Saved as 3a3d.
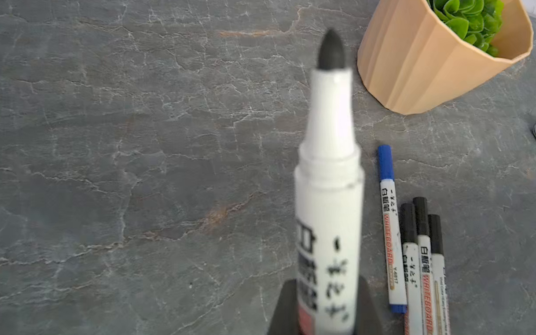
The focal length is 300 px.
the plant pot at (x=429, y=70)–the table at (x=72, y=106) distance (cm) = 28.5
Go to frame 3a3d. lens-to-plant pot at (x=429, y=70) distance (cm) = 23.0
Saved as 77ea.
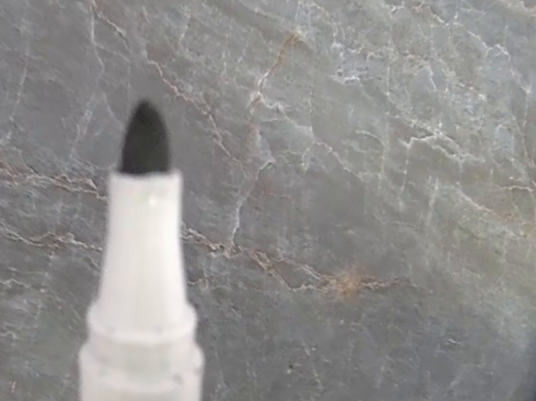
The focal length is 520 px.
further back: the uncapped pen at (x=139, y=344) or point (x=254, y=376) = point (x=254, y=376)
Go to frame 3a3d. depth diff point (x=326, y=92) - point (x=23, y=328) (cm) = -15.8
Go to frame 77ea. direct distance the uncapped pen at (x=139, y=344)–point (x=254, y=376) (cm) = 16.8
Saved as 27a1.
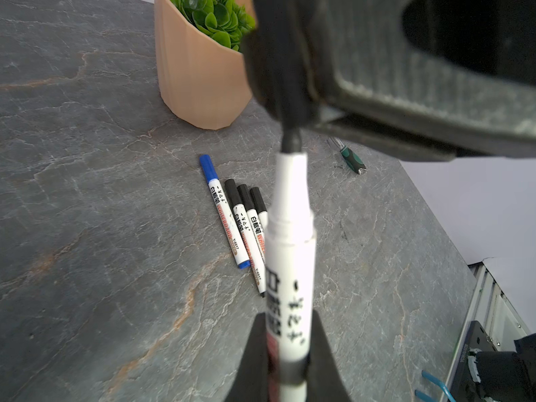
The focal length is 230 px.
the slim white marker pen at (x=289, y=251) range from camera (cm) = 5.4
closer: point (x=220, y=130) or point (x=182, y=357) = point (x=182, y=357)
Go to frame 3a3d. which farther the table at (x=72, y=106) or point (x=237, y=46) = point (x=237, y=46)
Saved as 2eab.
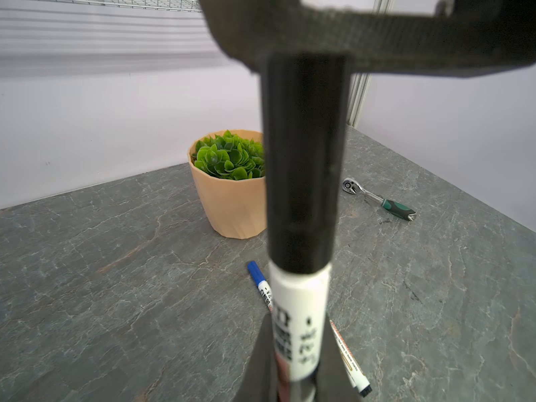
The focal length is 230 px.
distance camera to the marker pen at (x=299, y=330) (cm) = 5.6
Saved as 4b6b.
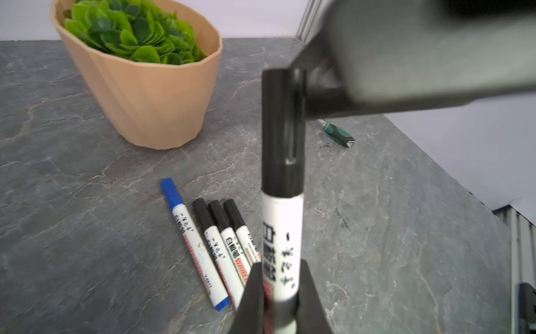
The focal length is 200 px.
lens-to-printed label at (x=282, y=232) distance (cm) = 5.8
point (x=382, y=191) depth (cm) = 34.6
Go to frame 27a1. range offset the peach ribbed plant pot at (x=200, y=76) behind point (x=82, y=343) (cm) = 6.1
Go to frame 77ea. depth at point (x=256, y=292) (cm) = 21.6
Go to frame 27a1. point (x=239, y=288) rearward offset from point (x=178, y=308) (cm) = 3.3
